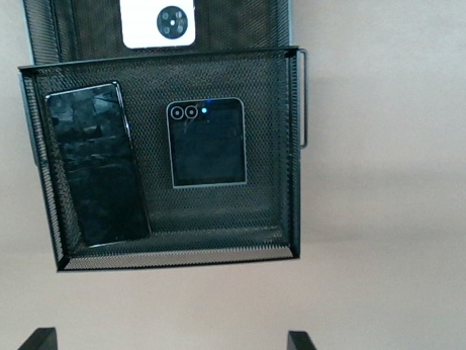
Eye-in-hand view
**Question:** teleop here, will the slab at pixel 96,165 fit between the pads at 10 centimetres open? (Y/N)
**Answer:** Y

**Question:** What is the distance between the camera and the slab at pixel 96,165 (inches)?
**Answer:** 15.0 inches

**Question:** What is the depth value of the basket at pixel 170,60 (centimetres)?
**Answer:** 35.6 centimetres

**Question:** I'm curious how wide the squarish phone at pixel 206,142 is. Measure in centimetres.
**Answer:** 7.0 centimetres

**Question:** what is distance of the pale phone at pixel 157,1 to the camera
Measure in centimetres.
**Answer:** 39.0 centimetres

